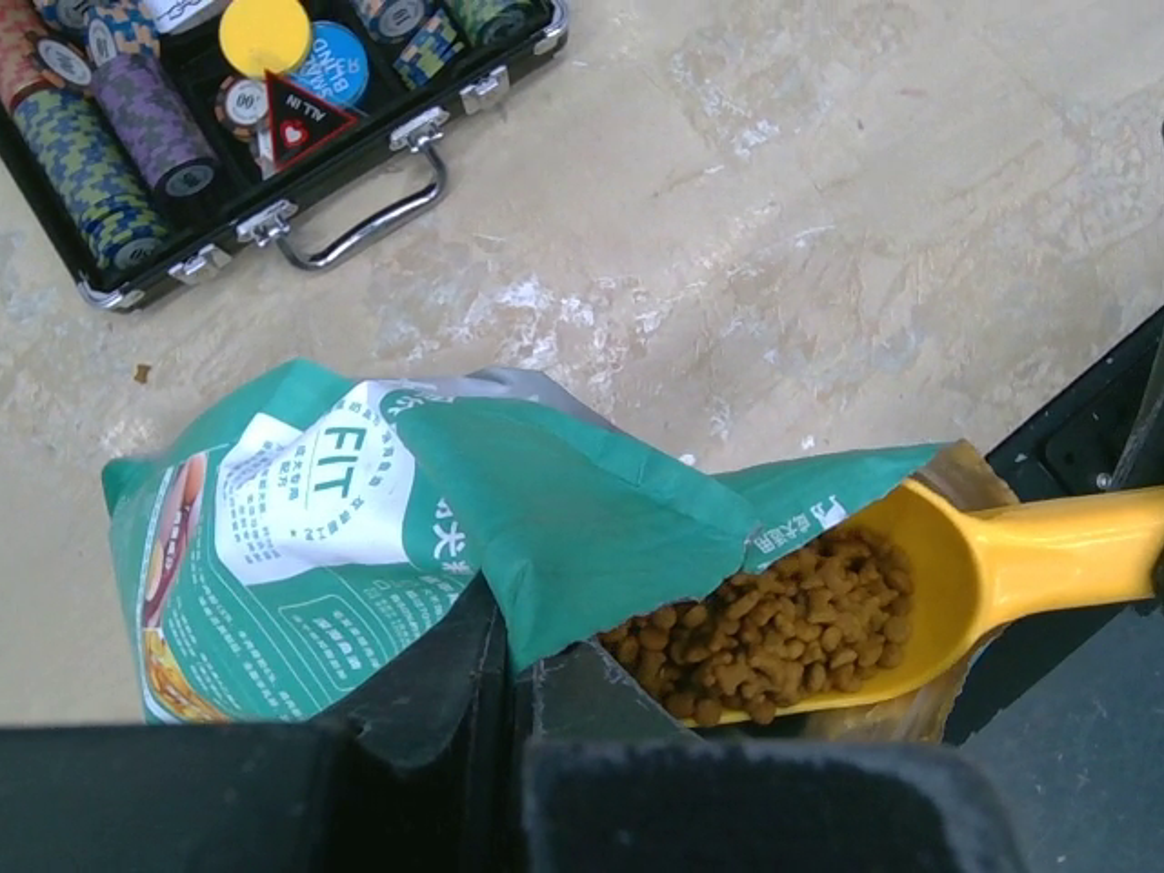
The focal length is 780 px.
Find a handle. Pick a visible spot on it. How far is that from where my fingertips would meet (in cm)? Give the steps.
Where the fingertips would meet: at (522, 572), depth ≈ 14.8 cm
Handle: at (1070, 550), depth ≈ 16.8 cm
Ahead = object depth - fingertip depth = 16.8 - 14.8 = 2.0 cm
Right of the fingertips ≈ 11.8 cm
Down from the fingertips ≈ -0.1 cm
Total distance = √(ahead² + right² + down²) = √(2.0² + 11.8² + (-0.1)²) = 12.0 cm
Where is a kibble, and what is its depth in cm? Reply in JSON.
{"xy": [795, 632], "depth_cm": 18.4}
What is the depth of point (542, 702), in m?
0.081
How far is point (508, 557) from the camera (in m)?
0.119
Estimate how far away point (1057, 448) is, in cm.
44.0
